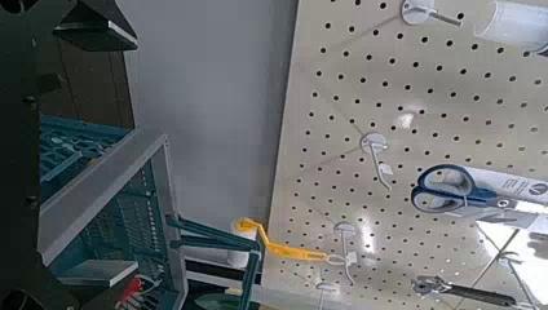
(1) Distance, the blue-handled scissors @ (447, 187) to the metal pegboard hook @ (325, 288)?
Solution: 36.5 cm
